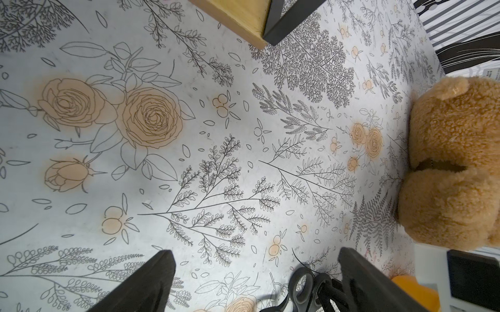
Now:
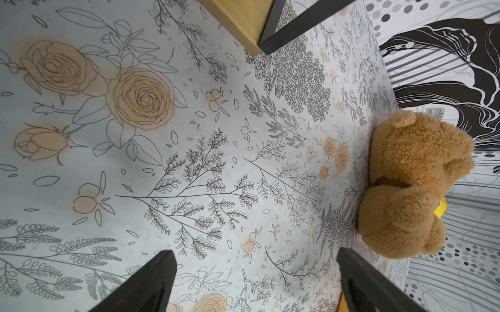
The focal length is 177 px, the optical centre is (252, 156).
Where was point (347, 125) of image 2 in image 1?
[377, 106]
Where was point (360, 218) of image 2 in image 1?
[401, 208]
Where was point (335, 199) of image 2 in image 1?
[369, 190]
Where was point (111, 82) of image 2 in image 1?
[119, 107]
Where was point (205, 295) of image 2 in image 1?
[234, 299]
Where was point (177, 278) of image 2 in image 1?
[205, 286]
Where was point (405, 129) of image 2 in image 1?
[454, 100]
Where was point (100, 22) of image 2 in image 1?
[100, 50]
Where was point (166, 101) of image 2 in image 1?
[173, 116]
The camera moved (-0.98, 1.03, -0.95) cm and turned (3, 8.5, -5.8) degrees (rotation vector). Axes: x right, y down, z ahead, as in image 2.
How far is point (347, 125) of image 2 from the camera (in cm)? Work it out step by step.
Match in image 1: (377, 106)
Lens distortion: small
Without the rotation = (377, 106) rotated by (-3, -8.5, 5.8) degrees = (343, 130)
Shift in y = 130 - 125 = 5 px, too small to triangulate
Depth ≈ 29.5 cm
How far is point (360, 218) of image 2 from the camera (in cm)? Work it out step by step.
Match in image 1: (401, 208)
Lens distortion: small
Without the rotation = (401, 208) rotated by (-3, -8.5, 5.8) degrees = (357, 225)
Shift in y = 225 - 218 = 7 px, too small to triangulate
Depth ≈ 31.5 cm
